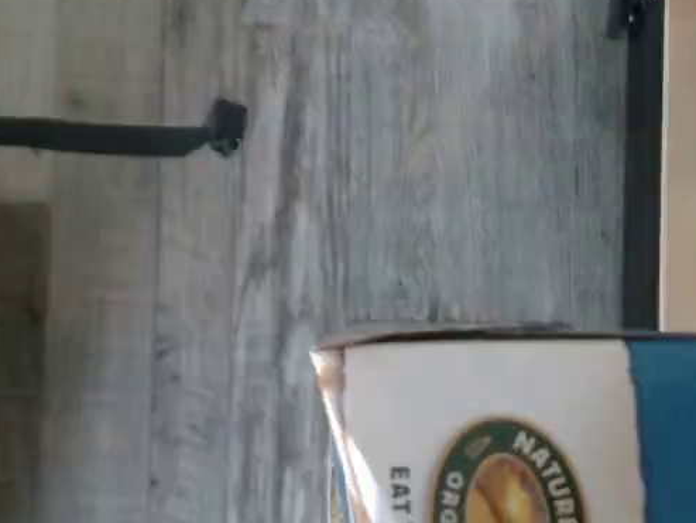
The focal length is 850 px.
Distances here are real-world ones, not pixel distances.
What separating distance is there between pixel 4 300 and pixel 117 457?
11.9cm

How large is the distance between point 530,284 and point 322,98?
16.9cm

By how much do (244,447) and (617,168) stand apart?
27.8cm

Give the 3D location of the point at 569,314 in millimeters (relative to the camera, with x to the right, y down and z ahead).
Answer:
(131, 31, 506)

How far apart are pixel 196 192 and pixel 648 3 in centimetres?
27.9

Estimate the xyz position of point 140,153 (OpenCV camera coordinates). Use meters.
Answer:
(-0.128, -0.067, 0.526)

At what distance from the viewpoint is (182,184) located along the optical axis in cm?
52.3

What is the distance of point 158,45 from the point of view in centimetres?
53.0

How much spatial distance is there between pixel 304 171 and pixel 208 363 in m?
0.13

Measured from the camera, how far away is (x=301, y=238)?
1.694ft

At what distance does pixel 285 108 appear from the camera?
522 mm

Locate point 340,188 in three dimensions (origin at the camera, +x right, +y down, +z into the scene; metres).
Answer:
(-0.004, -0.044, 0.517)

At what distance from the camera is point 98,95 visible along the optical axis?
53.0 centimetres

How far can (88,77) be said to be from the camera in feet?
1.74

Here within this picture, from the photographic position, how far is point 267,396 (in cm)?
51.1

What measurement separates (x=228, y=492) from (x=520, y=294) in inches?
8.28

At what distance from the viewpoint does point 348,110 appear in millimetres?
520

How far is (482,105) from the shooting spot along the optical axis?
516 mm
